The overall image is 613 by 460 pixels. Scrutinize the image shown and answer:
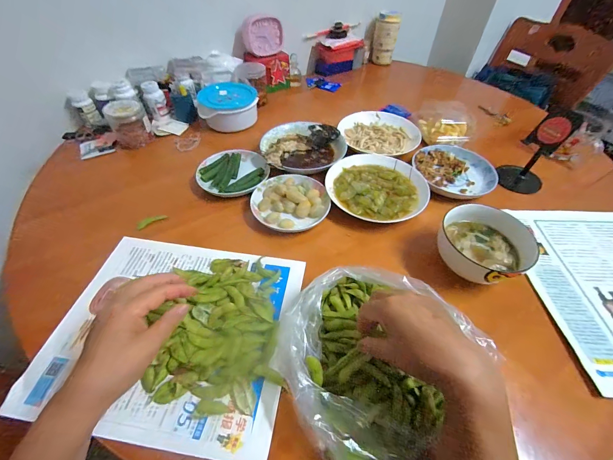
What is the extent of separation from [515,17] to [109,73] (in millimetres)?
1578

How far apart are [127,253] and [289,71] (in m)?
0.773

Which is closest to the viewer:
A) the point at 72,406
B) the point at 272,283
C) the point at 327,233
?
the point at 72,406

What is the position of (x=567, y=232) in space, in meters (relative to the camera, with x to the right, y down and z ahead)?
(0.501, 0.004, 0.534)

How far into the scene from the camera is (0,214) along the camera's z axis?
0.751 metres

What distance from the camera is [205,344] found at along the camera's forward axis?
1.215 feet

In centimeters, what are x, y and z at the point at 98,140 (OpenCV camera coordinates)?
(-53.7, -23.1, 72.2)

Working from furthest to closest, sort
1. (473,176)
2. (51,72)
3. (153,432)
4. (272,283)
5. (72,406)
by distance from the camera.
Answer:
(51,72) > (473,176) > (272,283) > (153,432) > (72,406)

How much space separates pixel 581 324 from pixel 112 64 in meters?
1.233

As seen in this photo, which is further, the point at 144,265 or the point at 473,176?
the point at 473,176

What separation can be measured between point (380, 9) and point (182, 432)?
4.379 feet

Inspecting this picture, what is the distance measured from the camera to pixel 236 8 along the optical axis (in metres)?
0.962

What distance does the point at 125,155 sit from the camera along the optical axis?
2.273 ft

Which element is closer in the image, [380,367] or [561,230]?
[380,367]

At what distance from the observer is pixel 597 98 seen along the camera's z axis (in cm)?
193.8

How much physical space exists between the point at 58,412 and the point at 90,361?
0.138ft

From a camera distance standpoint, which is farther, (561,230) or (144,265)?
(561,230)

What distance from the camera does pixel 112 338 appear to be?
0.267 metres

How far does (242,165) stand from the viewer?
64.8 centimetres

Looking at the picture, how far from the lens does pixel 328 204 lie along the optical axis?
544 mm

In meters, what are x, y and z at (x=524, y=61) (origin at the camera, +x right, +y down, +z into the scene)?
(0.917, -0.710, 1.173)

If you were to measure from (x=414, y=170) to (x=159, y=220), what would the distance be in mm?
532

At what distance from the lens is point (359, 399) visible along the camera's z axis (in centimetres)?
32.2
